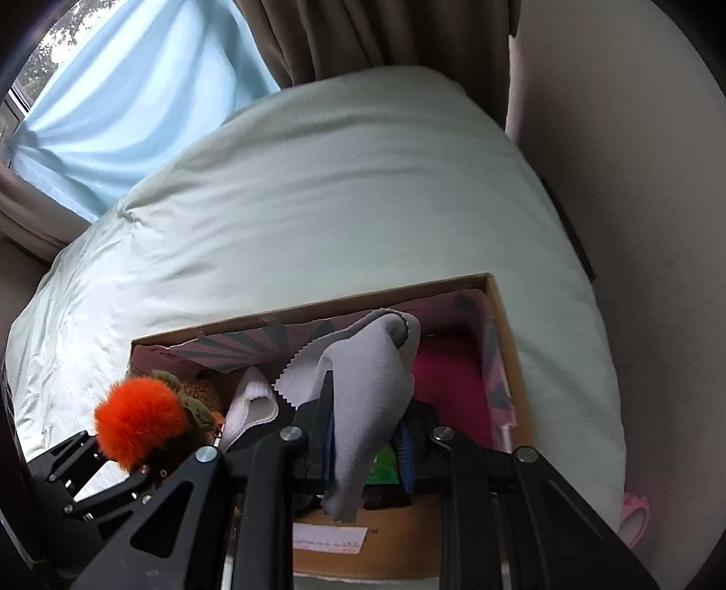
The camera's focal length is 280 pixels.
- Depth of point (529, 314) from the viewer? Tell me briefly.
- 0.220m from the camera.
- Check: point (335, 130) nearer than 0.2m to camera?
- No
- how far away is point (446, 264) from the camera in this shot
Tell me briefly.
- I'd estimate 0.260m.
- In this picture, how far from the camera is point (349, 152)? Tell me briefly.
- It's about 0.346m away.
- please estimate depth for point (329, 449)
Tell me briefly.
- Somewhere near 0.075m.
- Tell me the distance between the camera and point (599, 371). Tell me briefly.
- Point (599, 371) sits about 0.180m away.
- How long would a straight line from point (335, 130) to point (599, 371) be? Tell me briefly.
- I get 0.466m.
- Estimate how far from the lens point (260, 322) is. Tell me briefly.
- Roughly 0.175m from the viewpoint.
